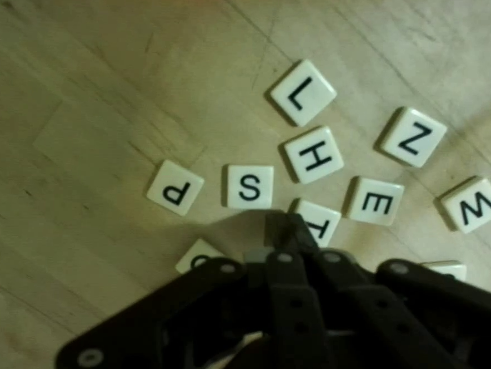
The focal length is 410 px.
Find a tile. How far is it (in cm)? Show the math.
Location: (302, 94)
Endpoints: (283, 110), (322, 75)
Size in pixels = √((322 − 283)² + (110 − 75)²) = 52 px
Real size ≈ 1.9 cm
Distance from the camera = focal length × real size / size in pixels = 410 × 1.9 / 52 = 15.0 cm
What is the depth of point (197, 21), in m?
0.152
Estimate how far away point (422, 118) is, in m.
0.157
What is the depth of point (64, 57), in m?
0.158
